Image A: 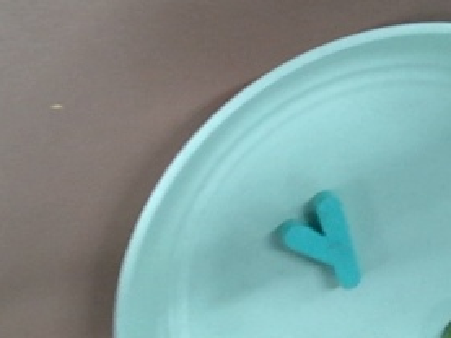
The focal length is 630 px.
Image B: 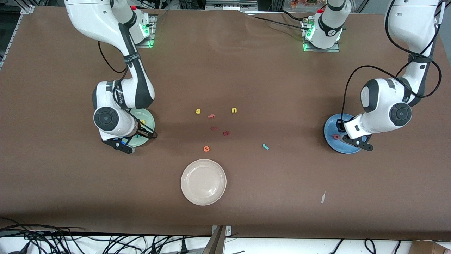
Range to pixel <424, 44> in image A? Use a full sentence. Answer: The depth of pixel <424, 44> in image A is 19.0 centimeters.
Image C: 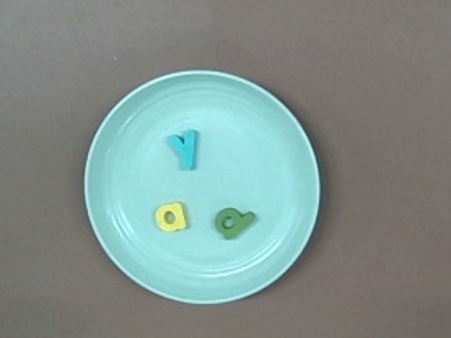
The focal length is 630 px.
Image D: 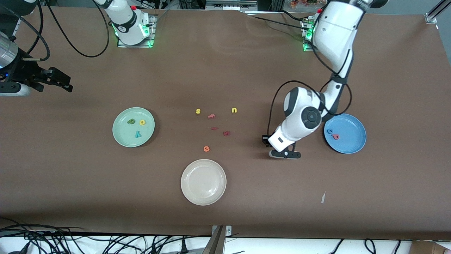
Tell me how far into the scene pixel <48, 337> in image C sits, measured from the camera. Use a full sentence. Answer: From the lens, pixel <48, 337> in image C is about 60.1 centimeters away.
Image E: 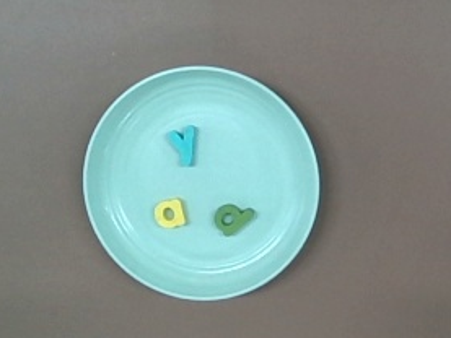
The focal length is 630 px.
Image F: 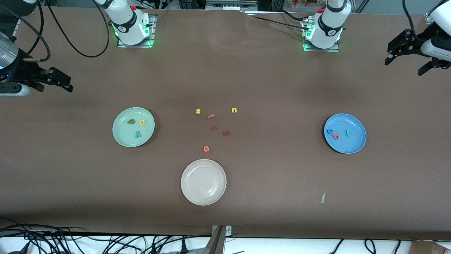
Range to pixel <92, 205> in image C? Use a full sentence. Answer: The depth of pixel <92, 205> in image C is 55.2 centimeters.
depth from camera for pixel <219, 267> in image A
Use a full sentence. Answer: The camera sees pixel <219, 267> in image A at a depth of 21.7 centimeters.
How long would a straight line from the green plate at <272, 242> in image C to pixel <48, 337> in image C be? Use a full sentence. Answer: The Euclidean distance from the green plate at <272, 242> in image C to pixel <48, 337> in image C measures 22.9 centimeters.
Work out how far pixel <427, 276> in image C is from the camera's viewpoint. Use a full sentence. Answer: The depth of pixel <427, 276> in image C is 54.1 centimeters.
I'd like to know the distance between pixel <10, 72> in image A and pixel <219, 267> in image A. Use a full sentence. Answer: Pixel <219, 267> in image A lies at a distance from pixel <10, 72> in image A of about 9.2 centimeters.
